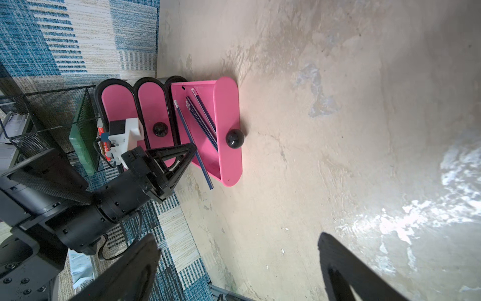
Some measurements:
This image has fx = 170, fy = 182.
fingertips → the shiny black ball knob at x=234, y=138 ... 18.7 cm.
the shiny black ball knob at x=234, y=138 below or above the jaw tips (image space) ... Above.
